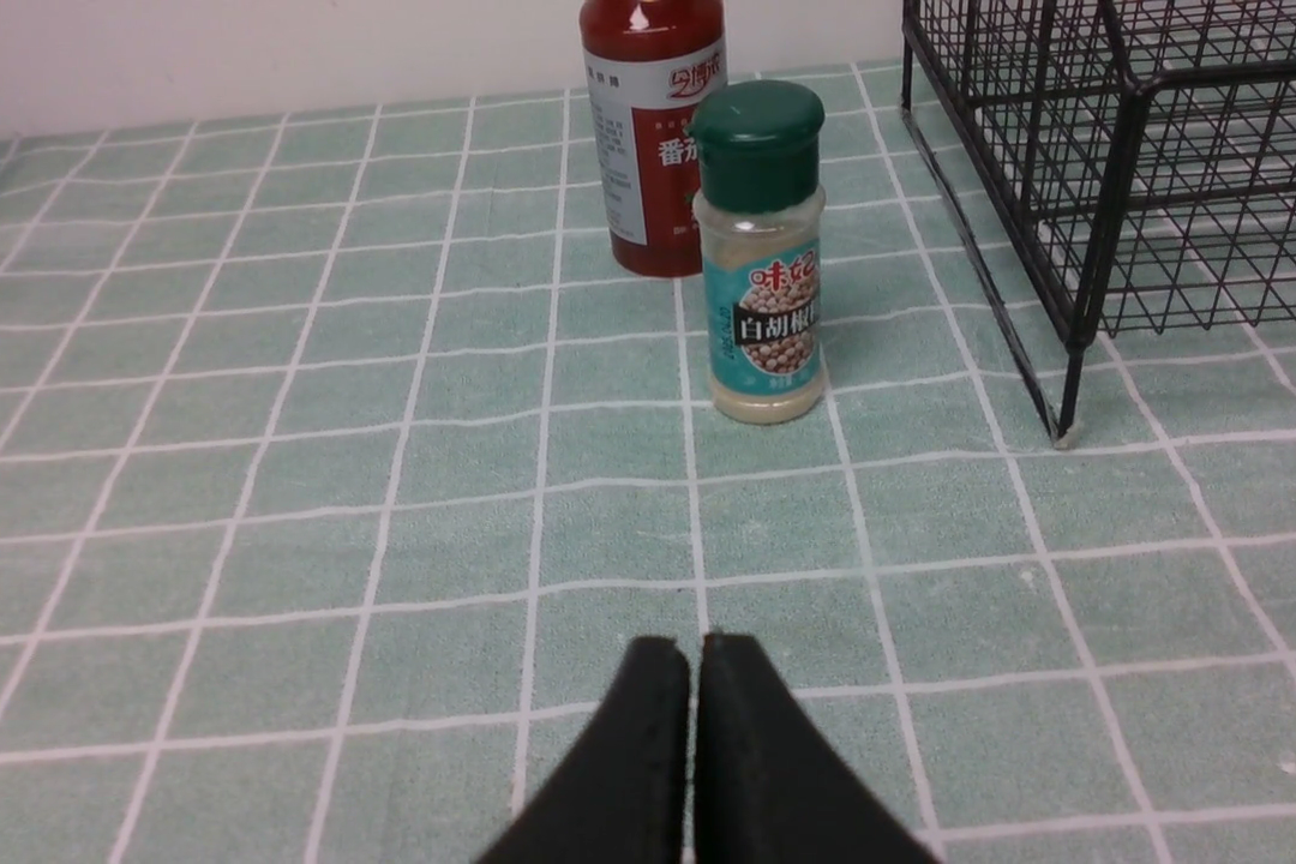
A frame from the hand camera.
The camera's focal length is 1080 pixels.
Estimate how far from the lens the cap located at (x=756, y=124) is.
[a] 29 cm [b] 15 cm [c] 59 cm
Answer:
a
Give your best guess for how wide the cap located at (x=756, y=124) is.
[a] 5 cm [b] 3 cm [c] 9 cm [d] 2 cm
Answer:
b
